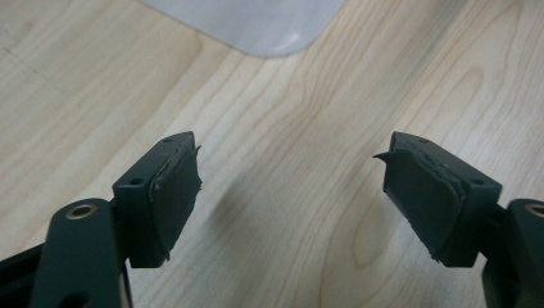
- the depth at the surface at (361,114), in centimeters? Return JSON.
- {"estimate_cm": 12.4}
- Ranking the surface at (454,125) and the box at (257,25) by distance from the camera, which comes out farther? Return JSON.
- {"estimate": "box at (257,25)"}
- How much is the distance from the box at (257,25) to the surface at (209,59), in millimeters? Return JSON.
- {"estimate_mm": 32}
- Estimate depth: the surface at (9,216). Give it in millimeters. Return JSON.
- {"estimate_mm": 121}
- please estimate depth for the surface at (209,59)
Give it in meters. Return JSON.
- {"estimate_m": 0.143}
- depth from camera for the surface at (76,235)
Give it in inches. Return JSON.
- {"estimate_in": 2.3}
